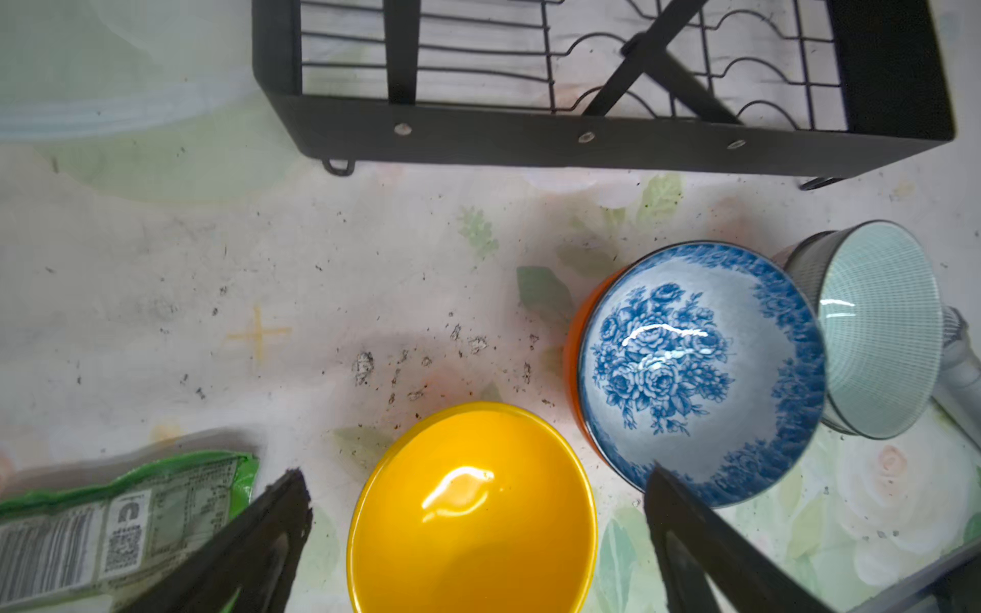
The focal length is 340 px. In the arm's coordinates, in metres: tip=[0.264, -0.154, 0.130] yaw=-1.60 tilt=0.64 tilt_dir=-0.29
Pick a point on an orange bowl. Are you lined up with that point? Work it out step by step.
Orange bowl: at (573, 345)
Where the gripper would land if lowered vertically: (446, 434)
Offset right in the picture ≈ 0.063 m
Offset up in the picture ≈ 0.039 m
Picture right, in the arm's axes = (cos(yaw), sin(yaw)) = (cos(-1.60), sin(-1.60)) = (-0.029, -1.000)
Picture up, in the arm's axes = (-sin(yaw), cos(yaw)) = (1.000, -0.029)
Move = offset right × picture right + offset up × picture up = 0.063 × (-0.029, -1.000) + 0.039 × (1.000, -0.029) = (0.037, -0.064) m
New position = tip + move = (0.264, -0.154) + (0.037, -0.064) = (0.301, -0.218) m
Length of the move = √(0.037² + (-0.064)²) = 0.074 m
Lined up (within 0.02 m)? 0.074 ≥ 0.02, so no
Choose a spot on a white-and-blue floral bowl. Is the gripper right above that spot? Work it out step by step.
White-and-blue floral bowl: at (695, 372)
Where the gripper would land if lowered vertically: (446, 434)
Offset right in the picture ≈ 0.149 m
Offset up in the picture ≈ 0.024 m
Picture right, in the arm's axes = (cos(yaw), sin(yaw)) = (cos(-1.60), sin(-1.60)) = (-0.029, -1.000)
Picture up, in the arm's axes = (-sin(yaw), cos(yaw)) = (1.000, -0.029)
Move = offset right × picture right + offset up × picture up = 0.149 × (-0.029, -1.000) + 0.024 × (1.000, -0.029) = (0.020, -0.150) m
New position = tip + move = (0.264, -0.154) + (0.020, -0.150) = (0.284, -0.304) m
Length of the move = √(0.020² + (-0.150)²) = 0.151 m
Lined up (within 0.02 m)? 0.151 ≥ 0.02, so no
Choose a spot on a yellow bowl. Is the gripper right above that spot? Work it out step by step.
Yellow bowl: at (473, 520)
Where the gripper would land if lowered vertically: (446, 434)
Offset right in the picture ≈ 0.020 m
Offset up in the picture ≈ -0.051 m
Picture right, in the arm's axes = (cos(yaw), sin(yaw)) = (cos(-1.60), sin(-1.60)) = (-0.029, -1.000)
Picture up, in the arm's axes = (-sin(yaw), cos(yaw)) = (1.000, -0.029)
Move = offset right × picture right + offset up × picture up = 0.020 × (-0.029, -1.000) + (-0.051) × (1.000, -0.029) = (-0.052, -0.019) m
New position = tip + move = (0.264, -0.154) + (-0.052, -0.019) = (0.212, -0.173) m
Length of the move = √((-0.052)² + (-0.019)²) = 0.055 m
Lined up (within 0.02 m)? 0.055 ≥ 0.02, so no
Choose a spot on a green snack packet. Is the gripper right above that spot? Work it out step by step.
Green snack packet: at (106, 515)
Where the gripper would land if lowered vertically: (446, 434)
Offset right in the picture ≈ -0.154 m
Offset up in the picture ≈ -0.033 m
Picture right, in the arm's axes = (cos(yaw), sin(yaw)) = (cos(-1.60), sin(-1.60)) = (-0.029, -1.000)
Picture up, in the arm's axes = (-sin(yaw), cos(yaw)) = (1.000, -0.029)
Move = offset right × picture right + offset up × picture up = -0.154 × (-0.029, -1.000) + (-0.033) × (1.000, -0.029) = (-0.029, 0.155) m
New position = tip + move = (0.264, -0.154) + (-0.029, 0.155) = (0.235, 0.001) m
Length of the move = √((-0.029)² + 0.155²) = 0.158 m
Lined up (within 0.02 m)? 0.158 ≥ 0.02, so no
